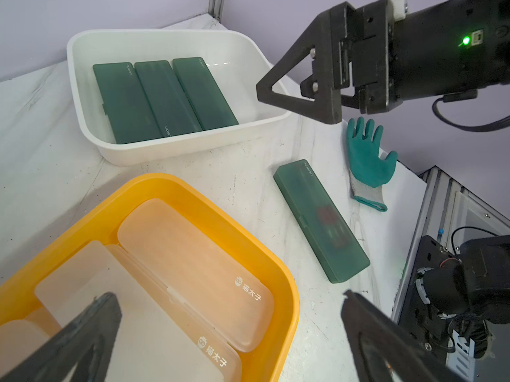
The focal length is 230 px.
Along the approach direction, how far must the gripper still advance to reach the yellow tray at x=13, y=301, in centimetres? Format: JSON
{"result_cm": 7.5}
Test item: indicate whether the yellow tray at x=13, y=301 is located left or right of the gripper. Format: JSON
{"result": "left"}
